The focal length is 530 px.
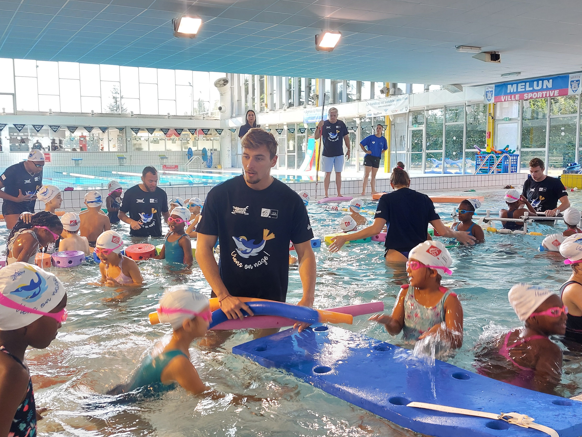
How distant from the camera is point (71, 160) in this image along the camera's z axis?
32.4 m

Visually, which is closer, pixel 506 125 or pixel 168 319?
pixel 168 319

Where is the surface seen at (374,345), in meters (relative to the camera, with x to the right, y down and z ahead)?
(0.52, 0.79, 3.27)

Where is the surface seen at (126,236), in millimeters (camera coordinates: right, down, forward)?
(-2761, 309, 8803)

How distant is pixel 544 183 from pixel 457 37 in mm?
4300

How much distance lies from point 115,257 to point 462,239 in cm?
356

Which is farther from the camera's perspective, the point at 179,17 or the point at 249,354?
the point at 179,17

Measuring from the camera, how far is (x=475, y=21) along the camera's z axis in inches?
392

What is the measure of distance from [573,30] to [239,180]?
10.3 metres

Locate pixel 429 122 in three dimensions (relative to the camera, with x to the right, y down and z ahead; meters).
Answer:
(5.98, -4.16, 22.65)

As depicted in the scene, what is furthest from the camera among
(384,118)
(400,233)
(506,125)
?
(384,118)

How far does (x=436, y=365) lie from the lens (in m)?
2.90

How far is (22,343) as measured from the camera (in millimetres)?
1843

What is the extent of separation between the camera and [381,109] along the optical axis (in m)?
22.4

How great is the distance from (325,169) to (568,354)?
414 inches

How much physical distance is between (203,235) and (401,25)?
8358 mm

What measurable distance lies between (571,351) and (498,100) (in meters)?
16.5

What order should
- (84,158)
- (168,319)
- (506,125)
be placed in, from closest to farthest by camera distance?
1. (168,319)
2. (506,125)
3. (84,158)

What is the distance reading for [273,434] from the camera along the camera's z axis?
2.51m

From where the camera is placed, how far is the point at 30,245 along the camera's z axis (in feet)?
16.8

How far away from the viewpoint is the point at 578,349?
3.58 metres

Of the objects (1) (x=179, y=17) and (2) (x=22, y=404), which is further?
(1) (x=179, y=17)

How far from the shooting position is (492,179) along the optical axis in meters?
18.2
